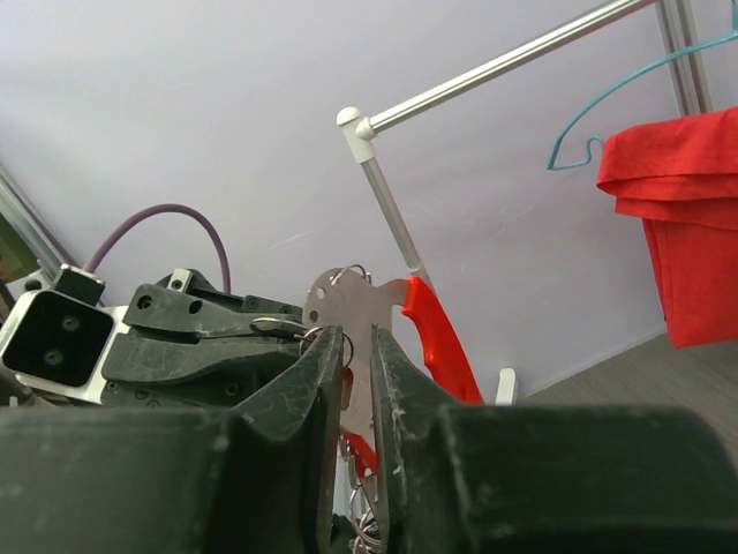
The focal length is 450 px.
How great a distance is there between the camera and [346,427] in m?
0.15

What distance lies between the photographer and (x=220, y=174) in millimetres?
730

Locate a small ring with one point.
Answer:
(352, 350)

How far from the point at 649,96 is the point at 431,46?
358mm

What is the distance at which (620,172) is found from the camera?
1.739 feet

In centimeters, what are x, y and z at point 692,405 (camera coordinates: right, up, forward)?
(47.1, -17.6, 64.0)

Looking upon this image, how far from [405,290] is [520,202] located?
0.65 metres

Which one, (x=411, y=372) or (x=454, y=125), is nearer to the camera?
(x=411, y=372)

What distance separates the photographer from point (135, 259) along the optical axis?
76.6 centimetres

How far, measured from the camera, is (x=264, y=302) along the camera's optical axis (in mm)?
241

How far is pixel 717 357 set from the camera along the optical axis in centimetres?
68.9

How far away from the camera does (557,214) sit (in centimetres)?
76.9

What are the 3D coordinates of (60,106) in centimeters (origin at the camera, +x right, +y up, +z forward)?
(-46.4, 26.9, 68.7)

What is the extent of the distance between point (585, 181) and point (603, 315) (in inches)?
10.02

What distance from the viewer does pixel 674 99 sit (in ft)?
2.34

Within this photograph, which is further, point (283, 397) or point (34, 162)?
point (34, 162)

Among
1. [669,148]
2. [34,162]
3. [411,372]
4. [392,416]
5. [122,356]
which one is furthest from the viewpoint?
[34,162]

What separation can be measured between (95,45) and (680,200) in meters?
0.81
